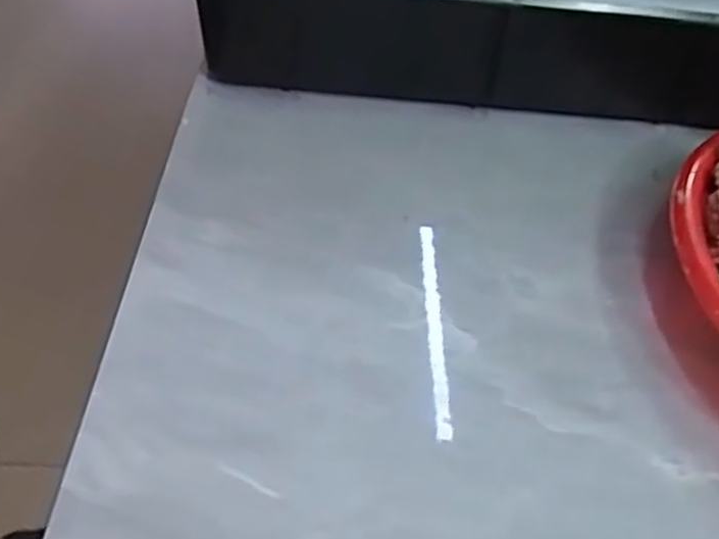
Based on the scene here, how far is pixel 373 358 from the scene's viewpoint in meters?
0.27

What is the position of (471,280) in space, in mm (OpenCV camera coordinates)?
(41, 4, 298)

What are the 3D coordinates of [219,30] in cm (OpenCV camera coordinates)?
(-6.4, -10.9, 37.1)

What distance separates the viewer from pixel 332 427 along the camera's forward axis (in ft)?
0.80

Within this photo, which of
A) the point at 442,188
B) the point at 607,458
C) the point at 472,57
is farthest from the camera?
the point at 472,57

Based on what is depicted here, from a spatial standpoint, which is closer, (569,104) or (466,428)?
(466,428)

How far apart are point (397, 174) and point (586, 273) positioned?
0.294 feet

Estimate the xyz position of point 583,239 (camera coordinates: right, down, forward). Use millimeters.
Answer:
(90, -12, 322)

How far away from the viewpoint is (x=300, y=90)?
1.285 feet

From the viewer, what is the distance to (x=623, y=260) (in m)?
0.31

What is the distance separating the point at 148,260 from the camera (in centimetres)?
29.3

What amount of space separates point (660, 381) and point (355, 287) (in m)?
0.11

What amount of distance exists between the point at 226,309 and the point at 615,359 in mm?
133

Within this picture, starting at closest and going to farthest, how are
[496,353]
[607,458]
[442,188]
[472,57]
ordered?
1. [607,458]
2. [496,353]
3. [442,188]
4. [472,57]

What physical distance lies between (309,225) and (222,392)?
0.09 m

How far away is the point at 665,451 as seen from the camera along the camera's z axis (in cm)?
24.6

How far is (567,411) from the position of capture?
0.830 ft

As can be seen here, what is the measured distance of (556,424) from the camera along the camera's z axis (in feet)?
0.82

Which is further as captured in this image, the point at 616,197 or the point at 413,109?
the point at 413,109

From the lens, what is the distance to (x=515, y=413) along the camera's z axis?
251mm

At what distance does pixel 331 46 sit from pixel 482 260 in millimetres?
132

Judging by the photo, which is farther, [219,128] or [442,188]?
[219,128]

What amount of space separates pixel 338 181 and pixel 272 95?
0.259 ft
